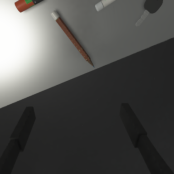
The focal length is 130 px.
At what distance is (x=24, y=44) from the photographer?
21.9 cm

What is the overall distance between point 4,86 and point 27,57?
0.083 m

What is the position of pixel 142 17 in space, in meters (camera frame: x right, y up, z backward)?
(0.088, 0.111, -0.218)

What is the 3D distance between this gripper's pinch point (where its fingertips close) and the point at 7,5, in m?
0.192

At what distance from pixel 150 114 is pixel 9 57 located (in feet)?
4.772

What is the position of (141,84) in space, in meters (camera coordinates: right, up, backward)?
(0.477, 0.026, -1.207)

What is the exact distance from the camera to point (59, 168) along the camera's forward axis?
1748mm

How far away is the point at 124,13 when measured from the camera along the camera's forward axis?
0.214m

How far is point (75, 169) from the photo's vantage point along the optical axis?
1.785 m

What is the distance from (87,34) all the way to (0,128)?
4.935ft

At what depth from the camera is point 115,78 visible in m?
1.153

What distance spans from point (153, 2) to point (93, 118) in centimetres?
123.9

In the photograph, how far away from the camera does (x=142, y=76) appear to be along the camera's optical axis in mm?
1170

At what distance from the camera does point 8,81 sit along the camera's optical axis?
9.81 inches

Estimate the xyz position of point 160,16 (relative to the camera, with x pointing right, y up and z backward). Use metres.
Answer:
(0.119, 0.114, -0.223)

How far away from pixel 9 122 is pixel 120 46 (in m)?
1.405

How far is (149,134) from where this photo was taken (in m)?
1.556

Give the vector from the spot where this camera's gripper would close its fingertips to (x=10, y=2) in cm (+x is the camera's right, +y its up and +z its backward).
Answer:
(-10.4, 15.1, -5.3)

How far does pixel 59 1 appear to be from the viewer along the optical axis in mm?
196

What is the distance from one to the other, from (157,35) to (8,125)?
4.887 feet

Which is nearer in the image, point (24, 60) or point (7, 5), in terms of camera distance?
point (7, 5)
